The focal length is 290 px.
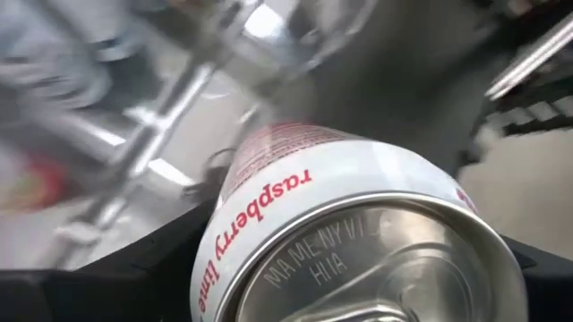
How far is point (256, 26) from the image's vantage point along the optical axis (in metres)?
0.34

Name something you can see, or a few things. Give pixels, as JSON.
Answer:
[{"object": "raspberry lime can", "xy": [358, 233]}]

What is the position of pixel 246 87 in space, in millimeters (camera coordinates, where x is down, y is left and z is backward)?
(-90, 49, -336)

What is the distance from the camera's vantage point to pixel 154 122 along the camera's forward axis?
310 millimetres

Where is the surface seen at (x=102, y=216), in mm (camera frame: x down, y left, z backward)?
(53, 190, -293)

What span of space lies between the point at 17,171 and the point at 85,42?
144 mm

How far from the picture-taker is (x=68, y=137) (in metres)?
0.29

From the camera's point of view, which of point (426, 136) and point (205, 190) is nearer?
point (205, 190)

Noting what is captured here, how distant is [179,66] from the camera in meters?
0.32

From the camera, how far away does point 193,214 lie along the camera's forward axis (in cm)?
9.0

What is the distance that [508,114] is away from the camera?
1.930ft

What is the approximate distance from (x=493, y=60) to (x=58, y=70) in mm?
563

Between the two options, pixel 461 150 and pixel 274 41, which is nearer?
pixel 274 41

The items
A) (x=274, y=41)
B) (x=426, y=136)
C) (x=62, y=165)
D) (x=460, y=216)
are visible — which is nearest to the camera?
(x=460, y=216)

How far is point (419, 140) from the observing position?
391 millimetres

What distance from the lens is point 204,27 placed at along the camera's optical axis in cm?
32.7

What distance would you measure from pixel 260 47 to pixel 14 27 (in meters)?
0.24

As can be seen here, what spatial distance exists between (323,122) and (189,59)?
170mm
